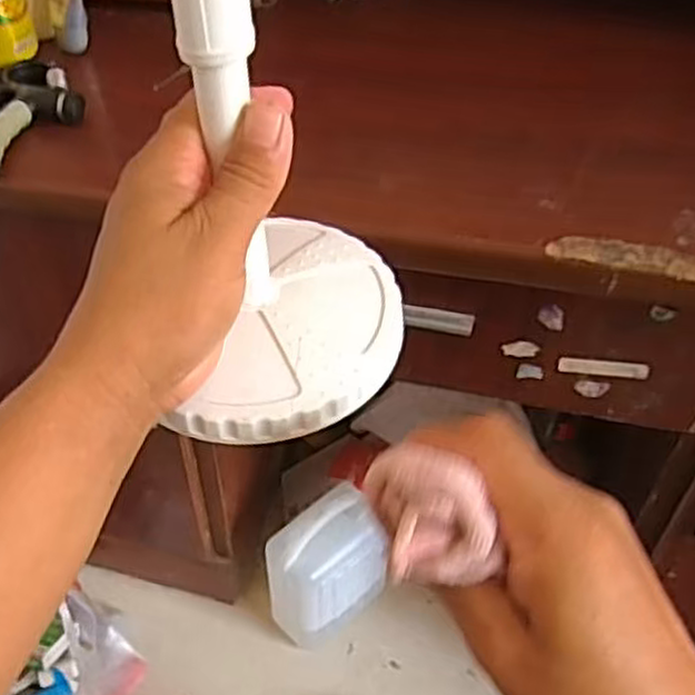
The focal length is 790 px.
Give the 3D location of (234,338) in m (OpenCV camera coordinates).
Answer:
(-0.047, -0.003, 0.313)

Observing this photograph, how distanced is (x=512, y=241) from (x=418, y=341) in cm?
13.4

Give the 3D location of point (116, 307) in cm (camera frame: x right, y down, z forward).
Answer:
(-7.6, -1.3, 24.7)

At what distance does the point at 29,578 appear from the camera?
243 millimetres

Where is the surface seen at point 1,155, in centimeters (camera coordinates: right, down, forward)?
(-25.7, -14.1, 55.8)

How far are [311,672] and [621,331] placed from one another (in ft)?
2.177

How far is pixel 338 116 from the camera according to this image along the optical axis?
0.587m

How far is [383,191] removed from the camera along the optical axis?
52.9 cm

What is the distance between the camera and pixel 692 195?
21.04 inches

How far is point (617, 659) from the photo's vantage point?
0.798 ft

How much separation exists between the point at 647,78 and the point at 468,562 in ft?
1.645

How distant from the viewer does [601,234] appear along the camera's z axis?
510 mm

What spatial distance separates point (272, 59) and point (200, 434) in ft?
1.401

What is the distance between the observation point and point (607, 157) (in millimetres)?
564

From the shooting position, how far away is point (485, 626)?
25.5 centimetres

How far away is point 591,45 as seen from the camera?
26.89 inches

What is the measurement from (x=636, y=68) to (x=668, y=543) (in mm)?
389
